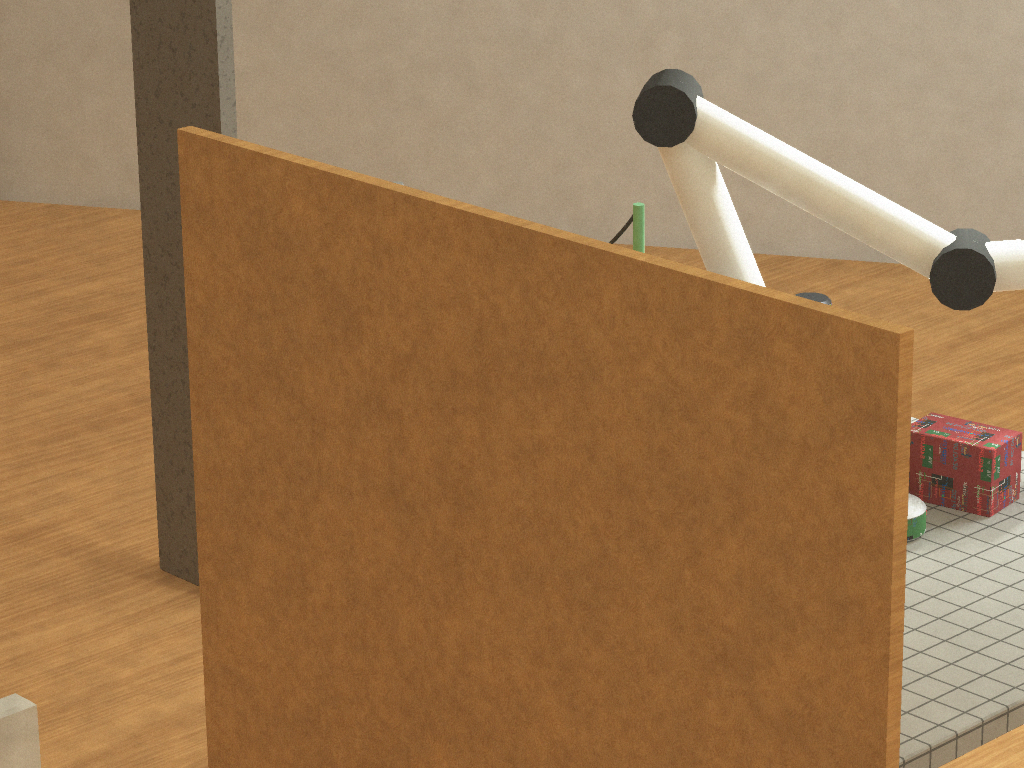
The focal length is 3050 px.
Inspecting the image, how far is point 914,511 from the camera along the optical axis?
3419 millimetres

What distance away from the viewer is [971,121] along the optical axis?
6.341 metres

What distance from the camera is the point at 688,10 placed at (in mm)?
6430

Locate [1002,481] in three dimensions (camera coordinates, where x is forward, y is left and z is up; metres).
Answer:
(3.500, -0.562, -0.112)

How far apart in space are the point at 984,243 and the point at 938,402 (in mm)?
2082

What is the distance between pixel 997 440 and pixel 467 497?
25.89 inches

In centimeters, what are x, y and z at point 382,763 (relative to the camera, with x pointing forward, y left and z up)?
(345.8, 14.7, -43.0)

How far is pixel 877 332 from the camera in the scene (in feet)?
9.043

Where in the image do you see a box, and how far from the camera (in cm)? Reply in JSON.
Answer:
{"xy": [964, 464], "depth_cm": 349.1}

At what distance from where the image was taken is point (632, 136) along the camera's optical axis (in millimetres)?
6555

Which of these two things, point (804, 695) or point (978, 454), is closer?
point (804, 695)

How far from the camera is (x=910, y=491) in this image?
11.634 ft

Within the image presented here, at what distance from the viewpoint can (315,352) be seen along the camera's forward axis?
3366mm

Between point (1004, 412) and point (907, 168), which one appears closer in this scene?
point (1004, 412)

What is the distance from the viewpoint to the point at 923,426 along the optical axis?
139.33 inches

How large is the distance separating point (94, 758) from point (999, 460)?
1.477 metres

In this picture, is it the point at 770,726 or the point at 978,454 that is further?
the point at 978,454

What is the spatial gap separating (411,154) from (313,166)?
3424mm
